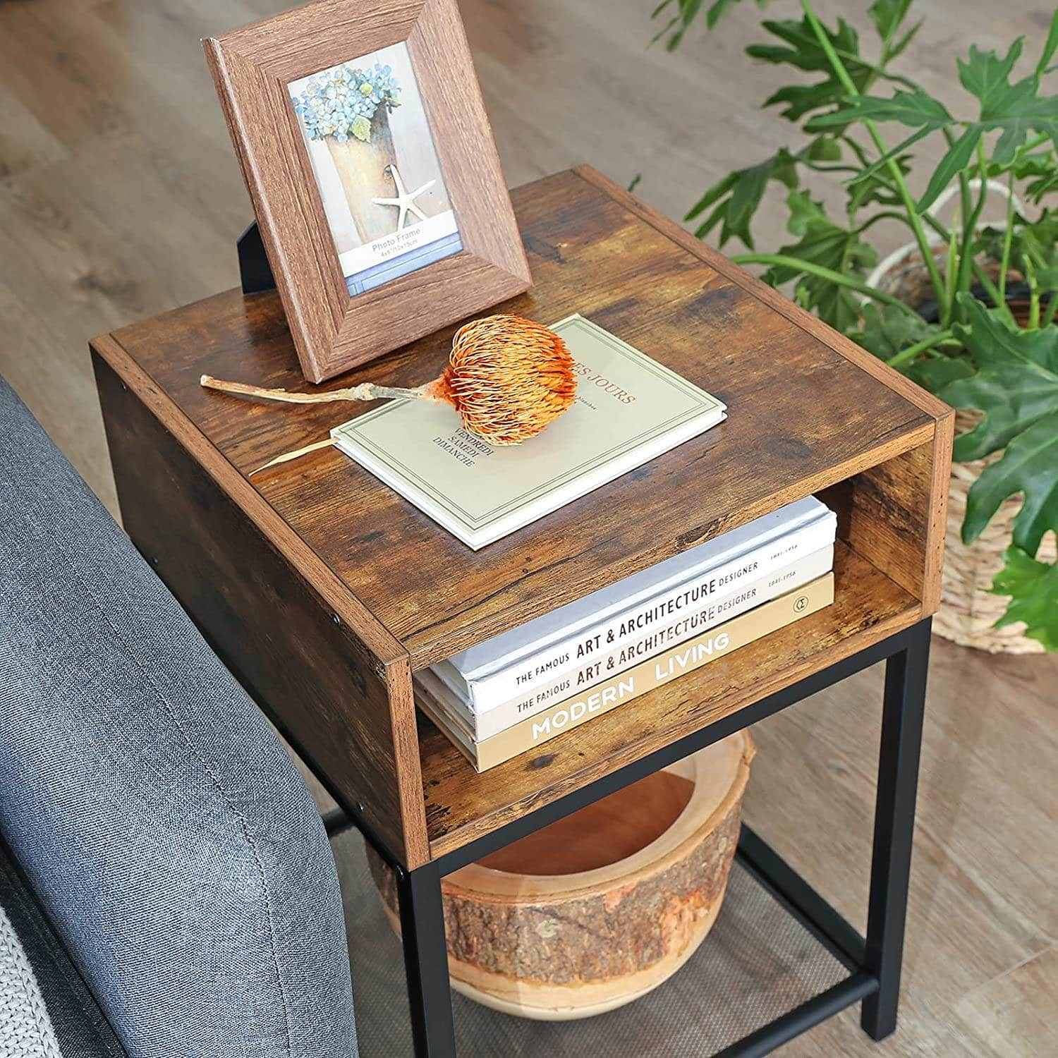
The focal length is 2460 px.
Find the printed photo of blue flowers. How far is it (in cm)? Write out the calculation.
Pixel: (374, 166)
Opposite edges: (349, 61), (402, 274)
Size in the image = √((402 − 349)² + (274 − 61)²) = 219 px
Actual size ≈ 14.3 cm
Depth = focal length × actual size ÷ size in the image = 2460 × 14.3 ÷ 219 = 160.6 cm
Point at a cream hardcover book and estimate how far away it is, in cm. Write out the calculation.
Pixel: (541, 463)
Opposite edges: (376, 476), (712, 397)
Size in the image = √((712 − 376)² + (476 − 397)²) = 345 px
Actual size ≈ 21.7 cm
Depth = focal length × actual size ÷ size in the image = 2460 × 21.7 ÷ 345 = 154.7 cm
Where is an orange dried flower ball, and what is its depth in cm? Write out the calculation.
Pixel: (507, 378)
Opposite edges: (432, 383), (575, 380)
Size in the image = √((575 − 432)² + (383 − 380)²) = 143 px
Actual size ≈ 8.9 cm
Depth = focal length × actual size ÷ size in the image = 2460 × 8.9 ÷ 143 = 153.1 cm
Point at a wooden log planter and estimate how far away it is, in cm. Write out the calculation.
Pixel: (596, 894)
Opposite edges: (453, 983), (748, 774)
Size in the image = √((748 − 453)² + (983 − 774)²) = 362 px
Actual size ≈ 26.2 cm
Depth = focal length × actual size ÷ size in the image = 2460 × 26.2 ÷ 362 = 178.0 cm
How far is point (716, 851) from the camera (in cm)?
179.2
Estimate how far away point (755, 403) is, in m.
1.577
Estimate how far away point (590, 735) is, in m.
1.549
